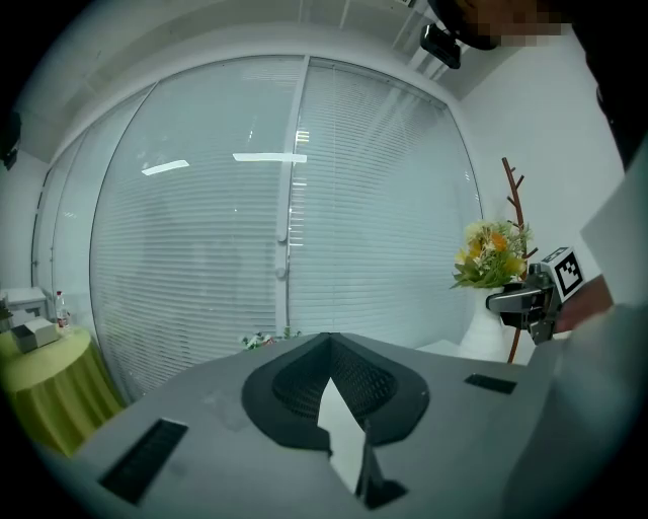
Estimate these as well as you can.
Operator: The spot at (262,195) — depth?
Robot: 0.42 metres
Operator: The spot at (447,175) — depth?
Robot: 0.56 metres
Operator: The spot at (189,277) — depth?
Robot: 0.38 metres
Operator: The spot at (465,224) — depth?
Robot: 0.57 metres
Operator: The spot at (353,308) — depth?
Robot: 0.47 metres
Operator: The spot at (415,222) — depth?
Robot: 0.52 metres
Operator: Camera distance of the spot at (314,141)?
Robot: 0.46 metres
